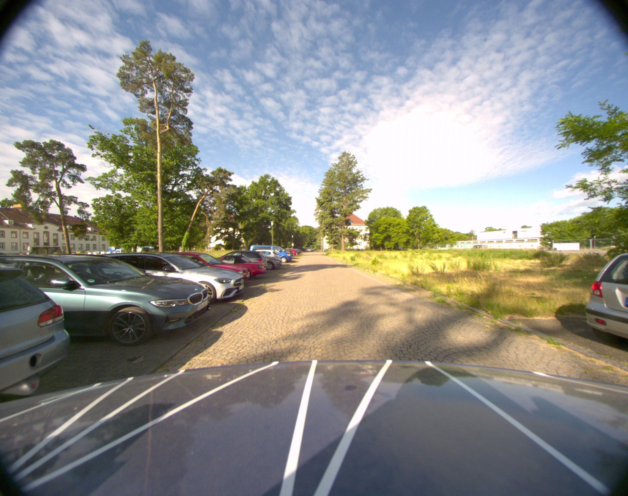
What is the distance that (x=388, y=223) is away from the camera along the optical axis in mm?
69902

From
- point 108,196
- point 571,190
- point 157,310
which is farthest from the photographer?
point 108,196

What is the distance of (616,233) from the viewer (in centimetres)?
611

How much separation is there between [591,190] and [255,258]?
13128mm

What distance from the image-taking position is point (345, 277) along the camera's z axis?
12116 millimetres

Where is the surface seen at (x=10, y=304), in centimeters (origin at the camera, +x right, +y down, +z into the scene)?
(-298, 53, 216)

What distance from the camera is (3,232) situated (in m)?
69.0

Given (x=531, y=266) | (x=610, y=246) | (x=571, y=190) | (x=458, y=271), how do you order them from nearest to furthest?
(x=610, y=246) → (x=571, y=190) → (x=458, y=271) → (x=531, y=266)

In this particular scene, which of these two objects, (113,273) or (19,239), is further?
(19,239)

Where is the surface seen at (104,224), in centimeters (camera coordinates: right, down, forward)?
(-5361, -664, 5611)

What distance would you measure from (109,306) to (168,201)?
48.9 m

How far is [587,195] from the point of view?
7.73 m

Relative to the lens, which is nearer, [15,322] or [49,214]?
[15,322]

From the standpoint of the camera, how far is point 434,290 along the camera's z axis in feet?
25.1

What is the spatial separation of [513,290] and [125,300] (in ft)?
35.1

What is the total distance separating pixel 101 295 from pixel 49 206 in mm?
58732

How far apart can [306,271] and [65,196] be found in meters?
55.0

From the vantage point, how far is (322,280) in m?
10.9

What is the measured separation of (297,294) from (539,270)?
46.1ft

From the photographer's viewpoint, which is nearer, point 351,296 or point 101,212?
point 351,296

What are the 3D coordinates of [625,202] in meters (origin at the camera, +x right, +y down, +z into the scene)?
(9.82, -1.52, 6.98)

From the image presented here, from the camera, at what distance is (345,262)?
81.6ft

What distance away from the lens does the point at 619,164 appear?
621cm
